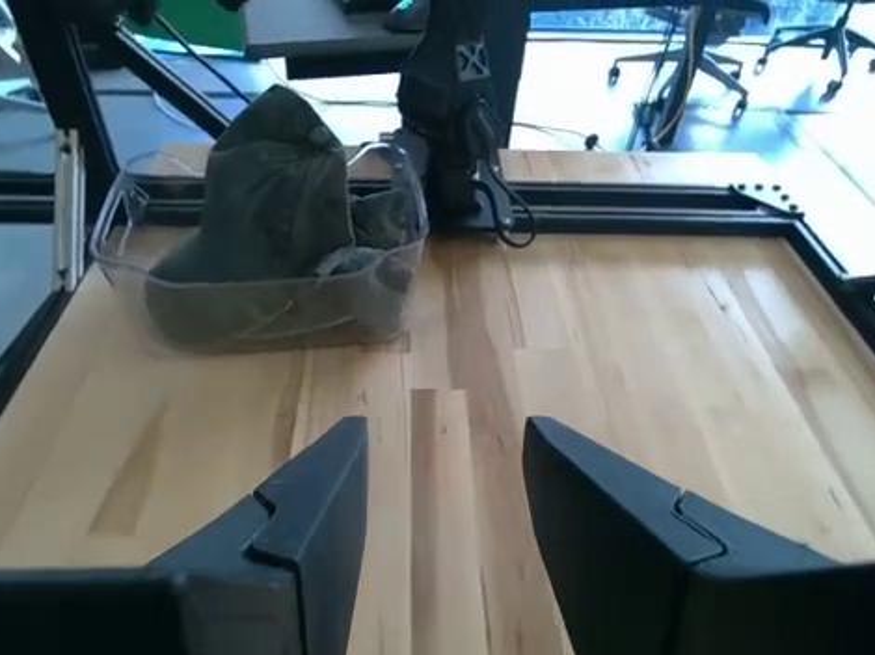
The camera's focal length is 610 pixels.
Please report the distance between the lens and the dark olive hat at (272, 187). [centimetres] about 48.5 centimeters
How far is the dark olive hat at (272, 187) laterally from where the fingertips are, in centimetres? 11.3 centimeters left
